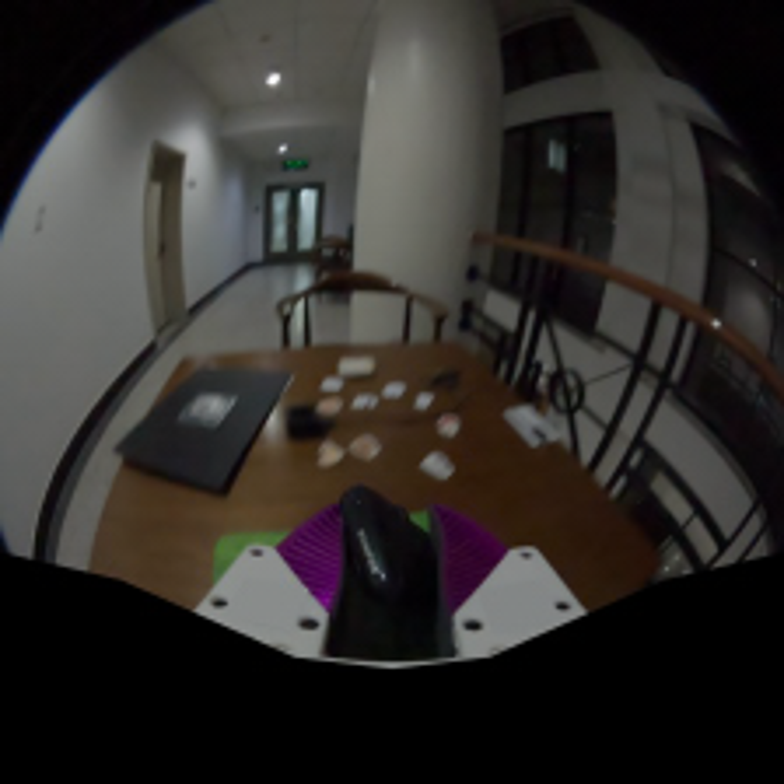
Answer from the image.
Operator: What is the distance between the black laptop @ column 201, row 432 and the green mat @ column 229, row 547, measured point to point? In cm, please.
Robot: 20.0
